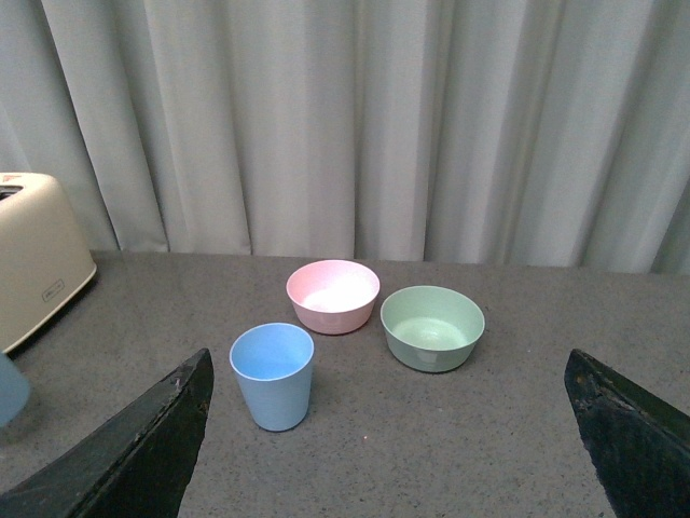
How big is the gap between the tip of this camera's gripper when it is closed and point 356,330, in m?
0.45

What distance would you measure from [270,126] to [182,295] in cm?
27.3

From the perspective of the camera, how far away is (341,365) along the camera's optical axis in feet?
1.62

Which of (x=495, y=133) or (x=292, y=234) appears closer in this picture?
(x=495, y=133)

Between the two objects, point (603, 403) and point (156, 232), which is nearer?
point (603, 403)

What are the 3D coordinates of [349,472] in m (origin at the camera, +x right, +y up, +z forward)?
(0.004, -0.184, 0.379)

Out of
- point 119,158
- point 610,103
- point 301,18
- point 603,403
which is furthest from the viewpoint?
point 119,158

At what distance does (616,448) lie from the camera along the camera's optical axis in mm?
83

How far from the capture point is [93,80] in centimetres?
56.1

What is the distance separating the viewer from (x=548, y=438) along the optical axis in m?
0.41

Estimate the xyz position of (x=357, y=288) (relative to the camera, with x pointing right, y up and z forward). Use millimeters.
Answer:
(16, -34, 598)

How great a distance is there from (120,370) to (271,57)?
16.92 inches

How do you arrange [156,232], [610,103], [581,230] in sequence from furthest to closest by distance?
[156,232]
[581,230]
[610,103]

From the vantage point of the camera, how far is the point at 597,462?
0.290 feet

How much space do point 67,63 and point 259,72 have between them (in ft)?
0.80

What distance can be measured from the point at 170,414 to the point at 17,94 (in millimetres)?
702

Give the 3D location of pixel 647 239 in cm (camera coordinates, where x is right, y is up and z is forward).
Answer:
(46.5, 3.9, 65.5)

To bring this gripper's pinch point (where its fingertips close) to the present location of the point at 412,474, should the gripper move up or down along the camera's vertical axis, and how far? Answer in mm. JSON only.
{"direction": "down", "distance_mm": 163}

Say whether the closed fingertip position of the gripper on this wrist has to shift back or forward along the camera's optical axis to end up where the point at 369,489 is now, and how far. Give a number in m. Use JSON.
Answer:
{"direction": "forward", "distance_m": 0.265}

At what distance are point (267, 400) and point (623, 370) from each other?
0.40 meters

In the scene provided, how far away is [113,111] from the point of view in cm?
59.0

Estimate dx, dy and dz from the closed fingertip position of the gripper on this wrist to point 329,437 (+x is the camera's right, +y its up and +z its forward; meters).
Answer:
(-0.023, -0.144, 0.310)

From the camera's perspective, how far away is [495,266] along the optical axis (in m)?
0.69

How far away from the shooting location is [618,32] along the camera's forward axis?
1.721 ft

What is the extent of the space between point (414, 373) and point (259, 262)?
1.093 ft

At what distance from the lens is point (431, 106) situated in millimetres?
582

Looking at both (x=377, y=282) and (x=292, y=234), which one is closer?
(x=377, y=282)
